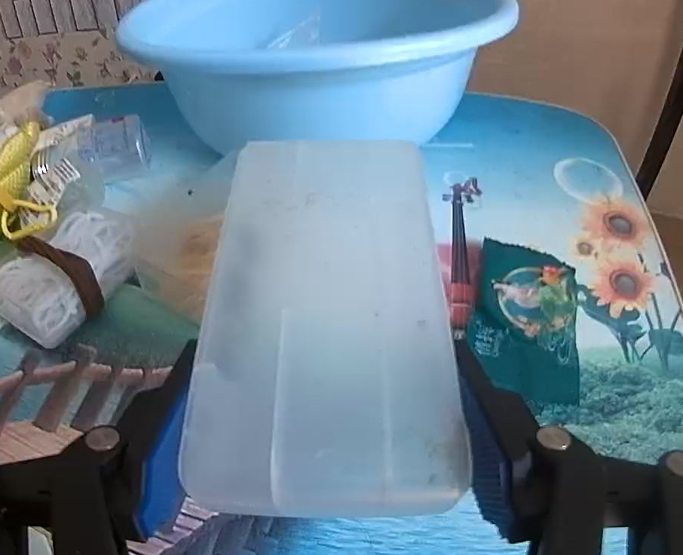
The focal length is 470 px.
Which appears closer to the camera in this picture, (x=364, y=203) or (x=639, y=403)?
(x=364, y=203)

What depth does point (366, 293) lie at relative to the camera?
0.115 m

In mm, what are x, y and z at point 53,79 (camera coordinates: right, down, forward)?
(-778, -512, 983)

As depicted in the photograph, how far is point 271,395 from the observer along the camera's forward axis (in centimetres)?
10.0

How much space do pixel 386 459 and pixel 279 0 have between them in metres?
0.368

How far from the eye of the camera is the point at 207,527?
0.142 metres

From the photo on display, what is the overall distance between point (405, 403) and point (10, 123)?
0.382 metres

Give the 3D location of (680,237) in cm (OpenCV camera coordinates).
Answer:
(81.9, -7.0, 89.6)

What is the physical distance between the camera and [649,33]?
23.60 inches

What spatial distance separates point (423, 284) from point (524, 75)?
791mm

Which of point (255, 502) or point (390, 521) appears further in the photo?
point (390, 521)

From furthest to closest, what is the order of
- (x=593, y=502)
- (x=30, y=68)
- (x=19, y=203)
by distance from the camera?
(x=30, y=68), (x=19, y=203), (x=593, y=502)

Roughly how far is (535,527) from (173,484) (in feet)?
0.225

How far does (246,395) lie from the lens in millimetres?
100

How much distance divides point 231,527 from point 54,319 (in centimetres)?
11.8

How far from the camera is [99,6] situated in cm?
79.8

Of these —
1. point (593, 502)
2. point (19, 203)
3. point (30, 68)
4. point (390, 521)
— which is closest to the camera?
point (593, 502)

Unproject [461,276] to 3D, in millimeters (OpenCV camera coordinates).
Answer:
(57, 0, 216)

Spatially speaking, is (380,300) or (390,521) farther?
(390,521)

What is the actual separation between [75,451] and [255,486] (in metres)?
0.037

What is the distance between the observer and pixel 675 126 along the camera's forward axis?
2.001 ft

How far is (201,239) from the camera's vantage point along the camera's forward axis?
0.724ft

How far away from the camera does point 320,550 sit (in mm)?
137
